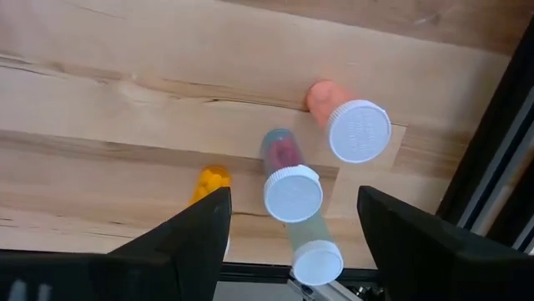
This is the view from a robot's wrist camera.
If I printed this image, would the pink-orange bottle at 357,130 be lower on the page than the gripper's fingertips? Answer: Nope
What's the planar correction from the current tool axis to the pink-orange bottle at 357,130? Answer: Right by 2.4 cm, up by 2.5 cm
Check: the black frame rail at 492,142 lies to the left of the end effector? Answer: Nope
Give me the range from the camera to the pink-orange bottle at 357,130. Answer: 10.9 cm
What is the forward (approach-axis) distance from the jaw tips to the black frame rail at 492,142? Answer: 7.1 cm
